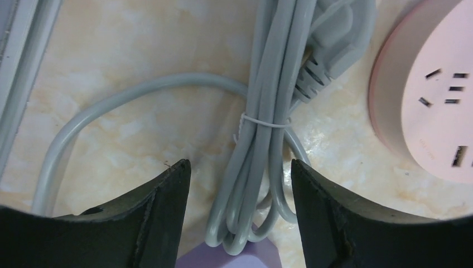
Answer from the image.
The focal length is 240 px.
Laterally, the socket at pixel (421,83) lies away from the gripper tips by 87 millimeters to the right.
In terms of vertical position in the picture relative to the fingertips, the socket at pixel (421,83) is further up.
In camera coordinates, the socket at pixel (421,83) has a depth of 114 millimeters.
